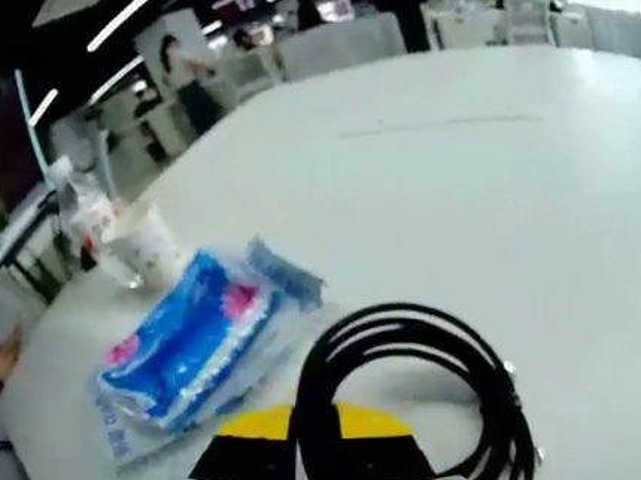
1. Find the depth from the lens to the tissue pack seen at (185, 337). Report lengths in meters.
Its depth is about 0.201 m.
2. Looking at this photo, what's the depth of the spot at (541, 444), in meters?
0.101 m from the camera.
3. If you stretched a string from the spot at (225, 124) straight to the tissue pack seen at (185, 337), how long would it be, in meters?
Roughly 0.771 m in a straight line.
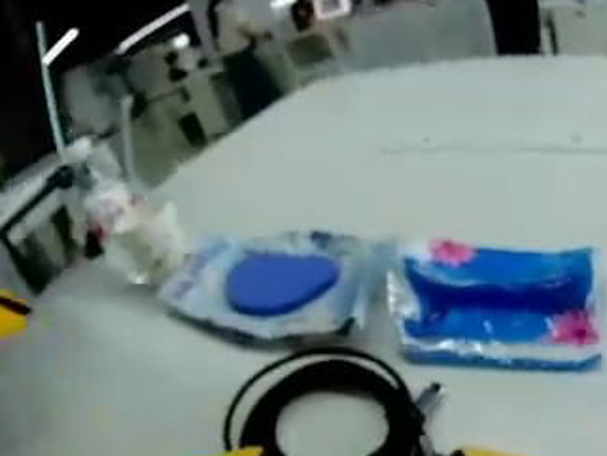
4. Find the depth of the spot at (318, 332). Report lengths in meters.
Its depth is about 0.254 m.
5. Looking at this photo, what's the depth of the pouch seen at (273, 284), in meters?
0.325 m from the camera.
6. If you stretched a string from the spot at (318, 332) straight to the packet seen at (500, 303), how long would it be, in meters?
Roughly 0.118 m in a straight line.
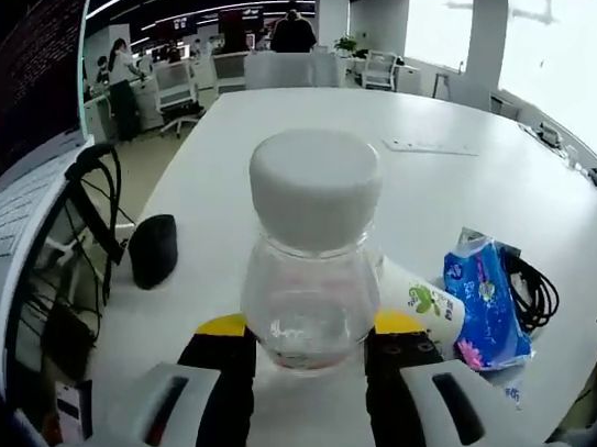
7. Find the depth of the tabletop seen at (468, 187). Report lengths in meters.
Its depth is about 0.341 m.
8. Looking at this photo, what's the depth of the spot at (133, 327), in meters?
0.175 m from the camera.
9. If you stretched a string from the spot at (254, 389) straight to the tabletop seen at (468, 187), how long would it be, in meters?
Roughly 0.445 m in a straight line.
